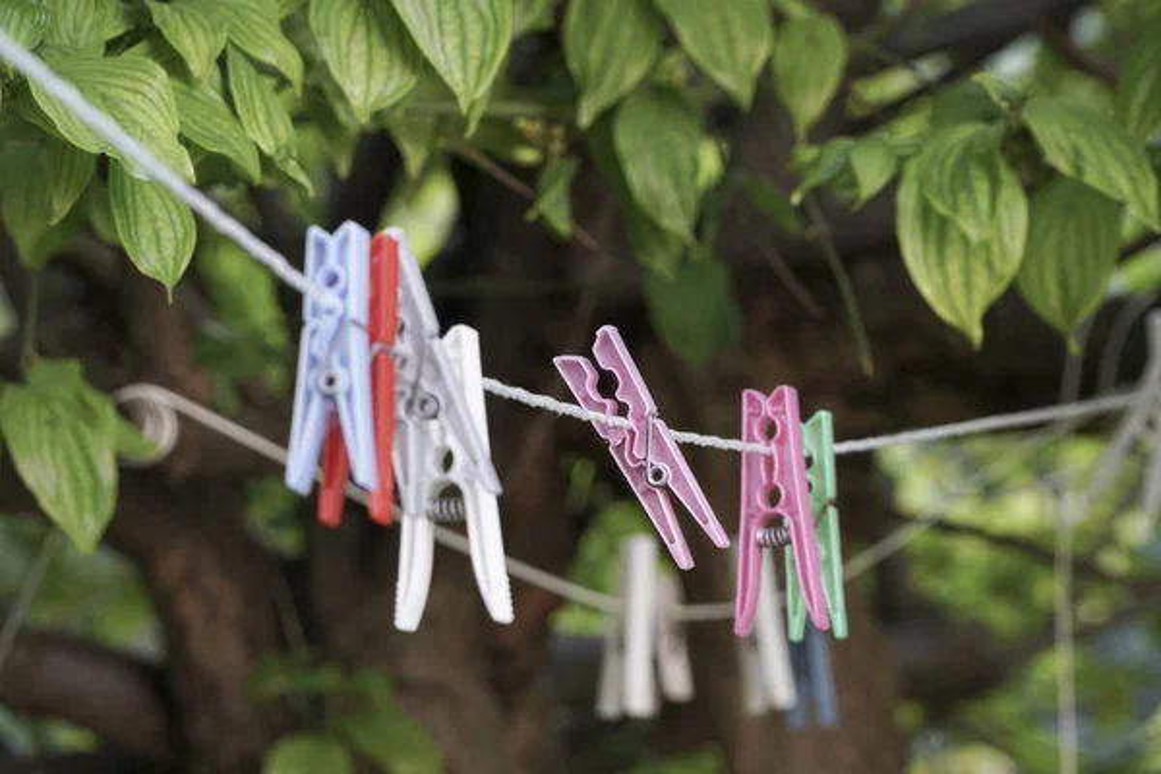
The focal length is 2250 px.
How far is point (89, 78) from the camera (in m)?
0.565
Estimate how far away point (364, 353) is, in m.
0.555
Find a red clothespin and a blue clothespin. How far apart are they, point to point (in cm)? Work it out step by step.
Red clothespin: at (378, 395), depth ≈ 56.7 cm
Blue clothespin: at (333, 360), depth ≈ 55.7 cm
Difference in the image plane ≈ 1.3 cm
Depth difference = 56.7 − 55.7 = 1.0 cm
Total distance = √(difference in the image plane² + depth difference²) = √(1.3² + 1.0²) = 1.6 cm
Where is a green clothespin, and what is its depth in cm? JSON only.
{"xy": [823, 531], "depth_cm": 66.3}
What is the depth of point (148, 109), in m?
0.561
